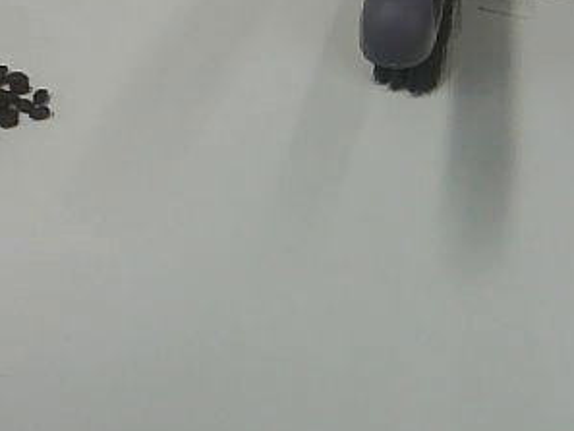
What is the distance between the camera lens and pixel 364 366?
40.0 centimetres

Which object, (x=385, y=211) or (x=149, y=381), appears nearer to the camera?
(x=149, y=381)

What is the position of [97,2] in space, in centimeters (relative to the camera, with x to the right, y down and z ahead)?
(-11.0, -12.3, 58.0)

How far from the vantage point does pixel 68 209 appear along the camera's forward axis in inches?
18.47

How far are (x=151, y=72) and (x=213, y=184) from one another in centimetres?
9.4

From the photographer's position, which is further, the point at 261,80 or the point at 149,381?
the point at 261,80

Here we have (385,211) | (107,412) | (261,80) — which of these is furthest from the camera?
(261,80)

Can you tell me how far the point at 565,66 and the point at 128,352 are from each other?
0.28 meters

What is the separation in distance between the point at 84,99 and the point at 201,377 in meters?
0.19

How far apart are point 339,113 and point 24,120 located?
0.16m

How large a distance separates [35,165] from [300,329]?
0.17m

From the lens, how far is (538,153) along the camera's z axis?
47.9 centimetres

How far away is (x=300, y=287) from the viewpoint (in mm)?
430

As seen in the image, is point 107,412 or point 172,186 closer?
point 107,412

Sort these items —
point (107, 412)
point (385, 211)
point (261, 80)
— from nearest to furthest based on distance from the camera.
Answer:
point (107, 412)
point (385, 211)
point (261, 80)

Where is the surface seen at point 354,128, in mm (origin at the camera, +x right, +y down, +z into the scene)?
(35, -45, 498)

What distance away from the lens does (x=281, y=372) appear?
400 mm

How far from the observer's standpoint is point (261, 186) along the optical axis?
473mm

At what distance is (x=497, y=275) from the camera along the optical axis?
16.83 inches

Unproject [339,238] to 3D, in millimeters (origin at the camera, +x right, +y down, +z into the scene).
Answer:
(24, 11, 447)

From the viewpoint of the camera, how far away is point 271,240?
44.9 cm

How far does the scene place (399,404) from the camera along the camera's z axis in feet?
1.27

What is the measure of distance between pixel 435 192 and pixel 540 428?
0.439ft
